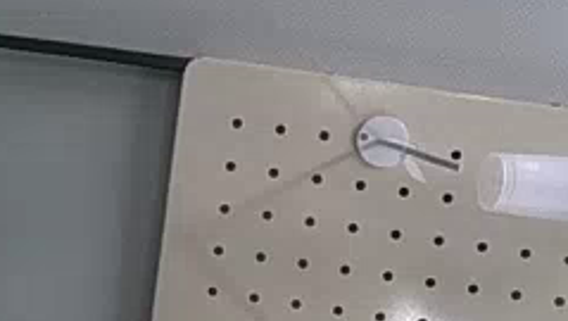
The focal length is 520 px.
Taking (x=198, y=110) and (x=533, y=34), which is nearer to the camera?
(x=198, y=110)

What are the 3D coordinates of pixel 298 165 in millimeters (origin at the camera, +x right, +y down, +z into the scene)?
(8, 3, 344)

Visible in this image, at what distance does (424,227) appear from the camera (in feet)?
1.160

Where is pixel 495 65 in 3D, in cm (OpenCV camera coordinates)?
(14.3, -6.5, 38.2)

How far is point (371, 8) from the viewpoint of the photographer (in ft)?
1.218

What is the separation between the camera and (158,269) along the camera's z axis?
1.208 feet

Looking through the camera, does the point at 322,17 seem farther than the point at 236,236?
Yes

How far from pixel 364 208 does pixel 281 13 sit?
0.145 metres

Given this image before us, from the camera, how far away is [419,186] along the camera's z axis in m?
0.351

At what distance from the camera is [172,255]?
0.341 meters

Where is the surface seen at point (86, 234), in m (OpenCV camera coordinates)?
(-0.145, 0.054, 0.363)

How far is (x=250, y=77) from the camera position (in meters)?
0.337

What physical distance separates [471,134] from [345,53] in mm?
99

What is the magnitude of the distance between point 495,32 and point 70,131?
30.5 centimetres

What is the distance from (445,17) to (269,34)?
0.394 ft

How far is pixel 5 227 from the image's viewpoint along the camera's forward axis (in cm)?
35.8

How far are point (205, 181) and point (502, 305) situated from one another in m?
0.215

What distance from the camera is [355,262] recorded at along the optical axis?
35.2cm

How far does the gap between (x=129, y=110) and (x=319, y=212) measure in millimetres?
151

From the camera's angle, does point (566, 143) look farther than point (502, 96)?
No

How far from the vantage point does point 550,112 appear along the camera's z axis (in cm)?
35.3
